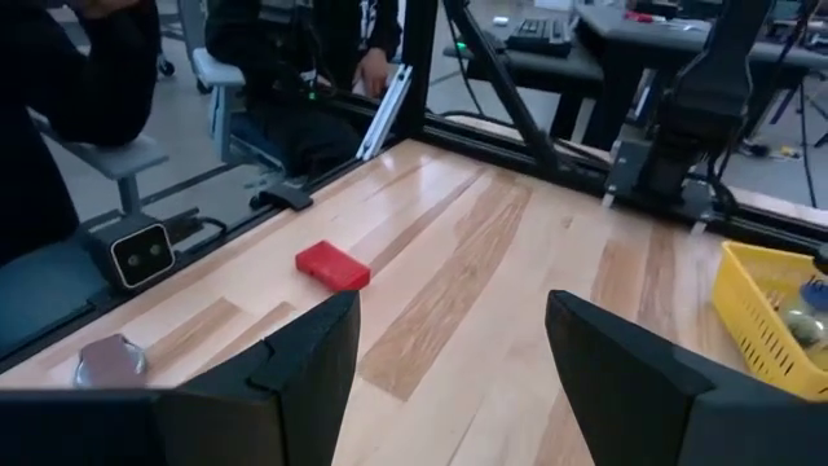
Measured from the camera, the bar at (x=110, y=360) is two hundred sixty-seven millimetres away.
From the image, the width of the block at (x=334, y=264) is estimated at thirty-six millimetres.
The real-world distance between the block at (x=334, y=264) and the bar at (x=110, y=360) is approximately one hundred seventy-one millimetres.
